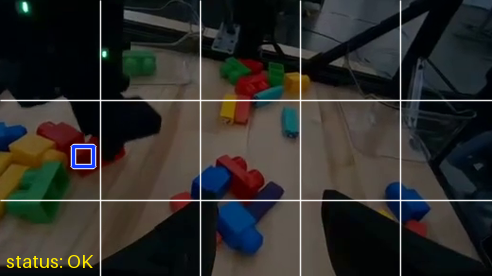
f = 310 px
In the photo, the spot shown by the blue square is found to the left of the gripper.
